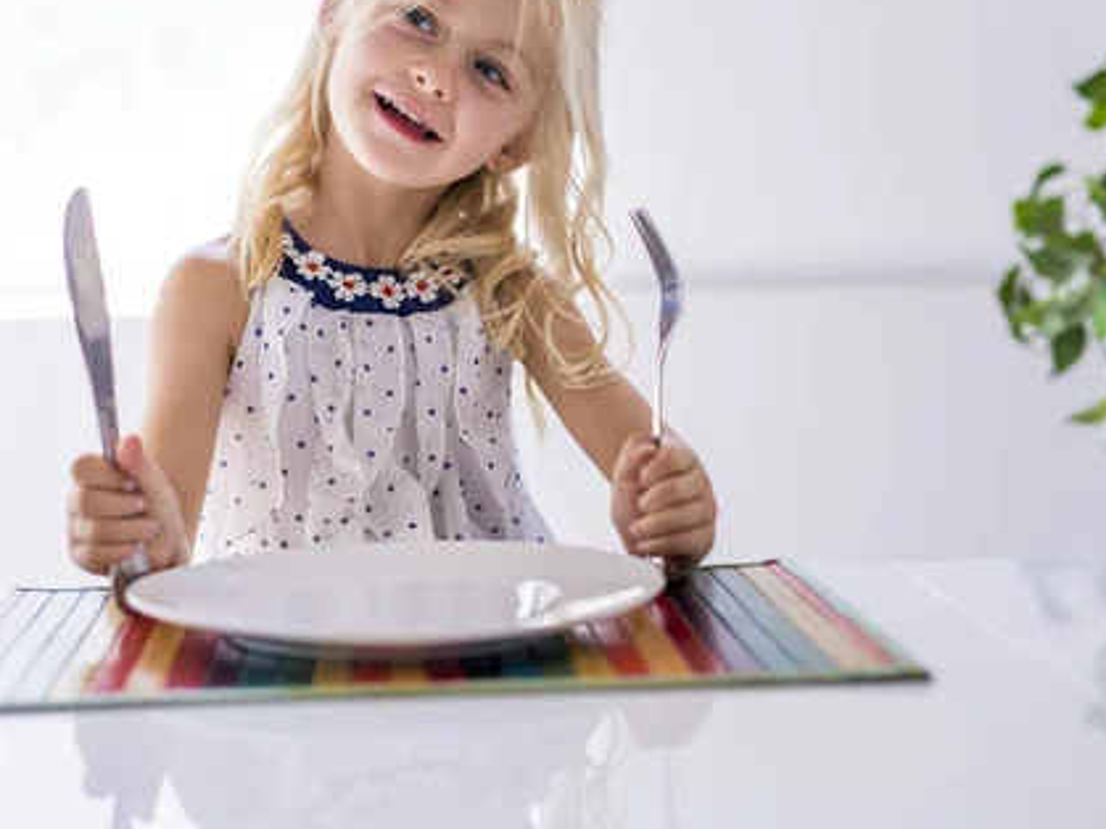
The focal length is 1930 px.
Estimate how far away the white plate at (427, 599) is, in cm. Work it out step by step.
Endpoints: (125, 599), (654, 599)
Real size ≈ 24.6 cm
Apparent size = 654 − 125 = 529 px
Distance from the camera = focal length × real size ÷ apparent size = 1930 × 24.6 ÷ 529 = 89.8 cm
